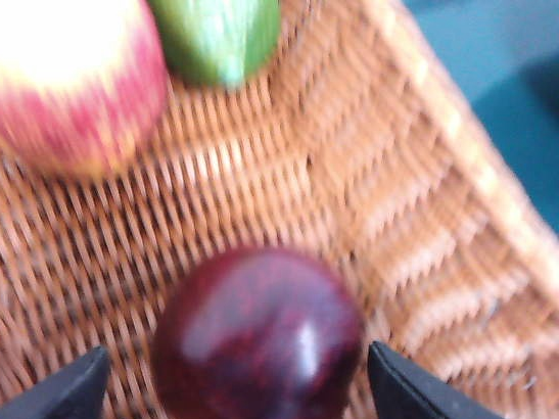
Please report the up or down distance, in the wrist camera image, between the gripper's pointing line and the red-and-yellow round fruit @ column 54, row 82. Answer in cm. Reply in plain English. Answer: In the eye-in-hand camera, the up/down gap between the gripper's aim and the red-and-yellow round fruit @ column 54, row 82 is 6.8 centimetres up.
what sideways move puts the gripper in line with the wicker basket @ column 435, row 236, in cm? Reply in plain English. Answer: The left/right gap between the gripper fingers and the wicker basket measures 6.5 centimetres right.
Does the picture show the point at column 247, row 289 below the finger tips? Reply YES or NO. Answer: NO.
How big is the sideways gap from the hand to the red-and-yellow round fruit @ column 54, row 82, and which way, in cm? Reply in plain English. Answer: The sideways correction needed to align the end effector with the red-and-yellow round fruit @ column 54, row 82 is 5.5 centimetres left.
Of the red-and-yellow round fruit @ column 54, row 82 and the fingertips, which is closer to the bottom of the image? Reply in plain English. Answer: The fingertips are closer to the bottom edge than the red-and-yellow round fruit @ column 54, row 82.
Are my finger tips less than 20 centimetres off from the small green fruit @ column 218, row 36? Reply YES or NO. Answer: YES
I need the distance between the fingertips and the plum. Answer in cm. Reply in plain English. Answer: From the fingertips, the distance to the plum comes to 0.9 centimetres.
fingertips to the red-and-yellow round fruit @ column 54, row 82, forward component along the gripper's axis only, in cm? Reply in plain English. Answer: Projected onto the approach axis, the distance from the fingertips to the red-and-yellow round fruit @ column 54, row 82 comes to 3.9 centimetres.
